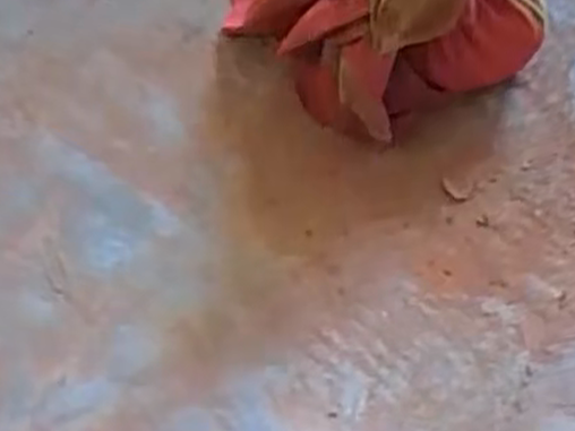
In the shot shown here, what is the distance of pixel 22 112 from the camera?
0.63 meters

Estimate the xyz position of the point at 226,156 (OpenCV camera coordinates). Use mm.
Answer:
(-40, -38, 608)

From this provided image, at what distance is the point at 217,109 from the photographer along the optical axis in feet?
2.02

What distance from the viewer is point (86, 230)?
1.927 feet

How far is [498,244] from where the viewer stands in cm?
55.0

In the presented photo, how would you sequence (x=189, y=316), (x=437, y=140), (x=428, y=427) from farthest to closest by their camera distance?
(x=437, y=140), (x=189, y=316), (x=428, y=427)

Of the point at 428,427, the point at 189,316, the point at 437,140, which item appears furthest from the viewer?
the point at 437,140

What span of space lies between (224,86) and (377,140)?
0.378ft

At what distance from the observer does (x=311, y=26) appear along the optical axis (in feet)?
1.94

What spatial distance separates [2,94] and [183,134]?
0.13 metres

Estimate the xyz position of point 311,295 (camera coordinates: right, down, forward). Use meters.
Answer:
(0.015, 0.049, 0.541)

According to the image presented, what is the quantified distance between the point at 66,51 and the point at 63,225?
0.14 meters

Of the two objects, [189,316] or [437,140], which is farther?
[437,140]

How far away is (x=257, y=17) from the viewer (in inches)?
25.21

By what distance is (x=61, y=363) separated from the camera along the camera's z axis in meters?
0.52

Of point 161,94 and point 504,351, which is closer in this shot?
point 504,351

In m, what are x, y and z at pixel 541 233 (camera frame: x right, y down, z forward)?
(0.157, 0.011, 0.552)

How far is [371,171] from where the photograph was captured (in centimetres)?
59.1

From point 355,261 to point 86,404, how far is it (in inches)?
7.04

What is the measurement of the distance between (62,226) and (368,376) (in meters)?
0.22

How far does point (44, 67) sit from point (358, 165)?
0.750 feet

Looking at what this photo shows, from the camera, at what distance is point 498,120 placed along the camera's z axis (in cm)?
59.9

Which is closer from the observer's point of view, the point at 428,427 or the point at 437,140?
the point at 428,427
